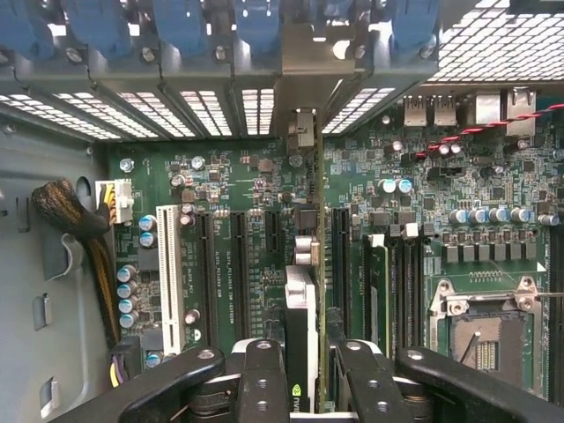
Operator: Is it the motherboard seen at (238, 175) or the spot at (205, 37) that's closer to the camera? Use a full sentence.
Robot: Depth-wise, of the motherboard seen at (238, 175) and the spot at (205, 37), the nearer is the spot at (205, 37).
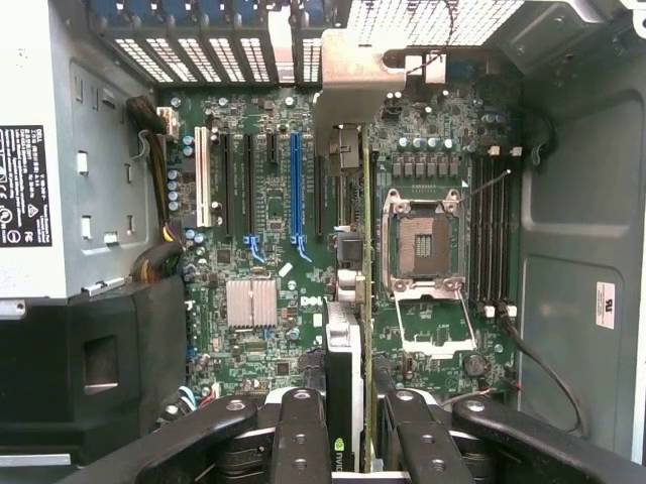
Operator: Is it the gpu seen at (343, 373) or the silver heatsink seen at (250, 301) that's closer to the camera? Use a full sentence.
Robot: Depth-wise, of the gpu seen at (343, 373) and the silver heatsink seen at (250, 301), the nearer is the gpu.
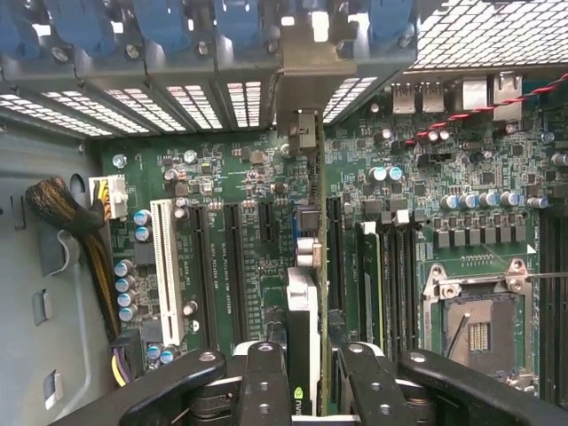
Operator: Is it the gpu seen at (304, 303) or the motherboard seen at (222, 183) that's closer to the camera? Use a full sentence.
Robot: Depth-wise, of the gpu seen at (304, 303) and the motherboard seen at (222, 183), the nearer is the gpu.
